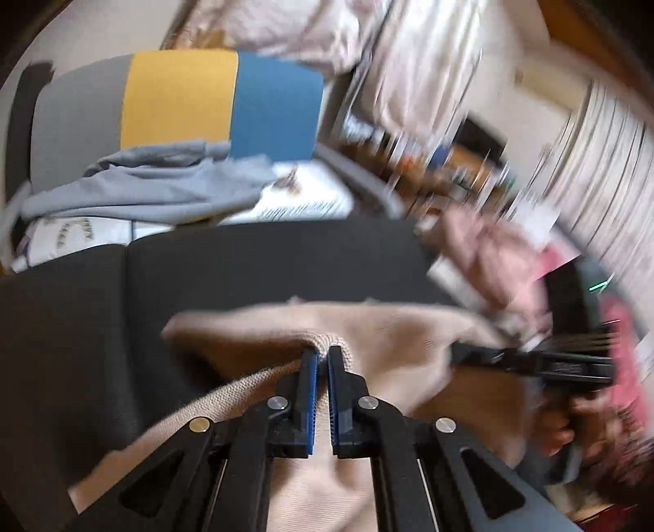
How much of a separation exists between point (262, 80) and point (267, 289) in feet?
2.788

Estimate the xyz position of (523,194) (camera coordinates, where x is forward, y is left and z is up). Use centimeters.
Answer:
(200.7, -226.4, 101.8)

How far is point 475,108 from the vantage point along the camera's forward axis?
1.609 meters

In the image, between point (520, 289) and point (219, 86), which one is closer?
point (520, 289)

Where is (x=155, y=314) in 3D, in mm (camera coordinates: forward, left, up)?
(233, 183, -32)

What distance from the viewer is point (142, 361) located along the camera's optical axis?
7.57 inches

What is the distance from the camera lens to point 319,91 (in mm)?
831

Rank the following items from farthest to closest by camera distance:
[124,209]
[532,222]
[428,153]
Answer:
1. [532,222]
2. [428,153]
3. [124,209]

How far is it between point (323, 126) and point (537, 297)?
49.70 inches

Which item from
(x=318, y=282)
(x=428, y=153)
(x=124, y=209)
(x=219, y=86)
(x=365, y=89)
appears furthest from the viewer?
(x=428, y=153)

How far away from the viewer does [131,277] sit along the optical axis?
0.252 meters

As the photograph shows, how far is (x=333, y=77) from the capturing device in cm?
91.5

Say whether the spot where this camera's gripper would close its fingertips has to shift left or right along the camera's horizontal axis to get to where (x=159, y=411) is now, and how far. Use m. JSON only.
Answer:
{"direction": "left", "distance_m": 0.143}

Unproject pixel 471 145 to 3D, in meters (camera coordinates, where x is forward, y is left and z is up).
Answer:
(1.878, -1.485, 1.377)

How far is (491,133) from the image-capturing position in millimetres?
1762

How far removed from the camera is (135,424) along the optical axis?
0.149 metres

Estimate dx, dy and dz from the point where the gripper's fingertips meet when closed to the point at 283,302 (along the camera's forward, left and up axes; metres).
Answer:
(0.173, 0.046, 0.014)

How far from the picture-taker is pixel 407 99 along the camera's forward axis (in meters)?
1.130

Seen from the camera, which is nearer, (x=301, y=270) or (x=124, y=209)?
(x=301, y=270)

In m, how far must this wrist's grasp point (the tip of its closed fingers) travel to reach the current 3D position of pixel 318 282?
0.222

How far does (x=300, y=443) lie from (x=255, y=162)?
2.612 feet

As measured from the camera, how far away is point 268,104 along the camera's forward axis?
2.432ft

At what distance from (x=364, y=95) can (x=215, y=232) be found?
1200 millimetres

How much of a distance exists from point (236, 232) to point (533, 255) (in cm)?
67.6

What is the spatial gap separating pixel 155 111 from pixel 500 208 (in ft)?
10.611

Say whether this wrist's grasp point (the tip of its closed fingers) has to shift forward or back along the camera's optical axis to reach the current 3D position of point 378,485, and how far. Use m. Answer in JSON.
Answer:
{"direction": "back", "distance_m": 0.083}

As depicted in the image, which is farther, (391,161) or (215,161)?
(391,161)
